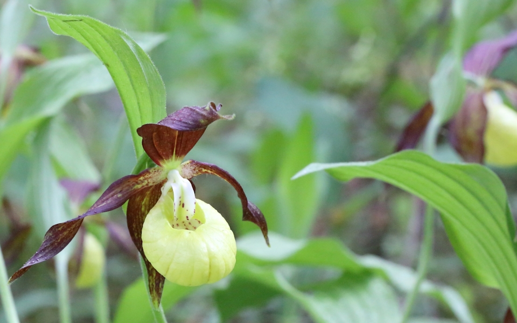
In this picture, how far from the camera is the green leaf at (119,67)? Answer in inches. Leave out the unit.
7.7
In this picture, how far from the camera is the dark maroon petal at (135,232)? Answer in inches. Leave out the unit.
8.2
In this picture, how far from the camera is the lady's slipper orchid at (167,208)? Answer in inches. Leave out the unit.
8.3
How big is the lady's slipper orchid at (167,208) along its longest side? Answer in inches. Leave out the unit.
3.4
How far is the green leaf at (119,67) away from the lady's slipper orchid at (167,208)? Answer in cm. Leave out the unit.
4.9
